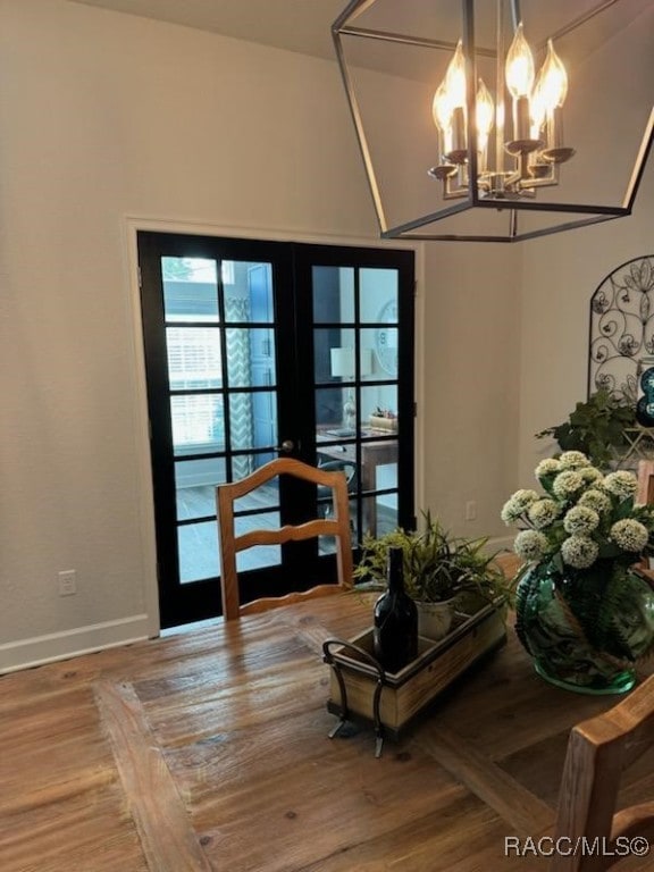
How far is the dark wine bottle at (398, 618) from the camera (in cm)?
111.1
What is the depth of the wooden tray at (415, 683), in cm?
110.0
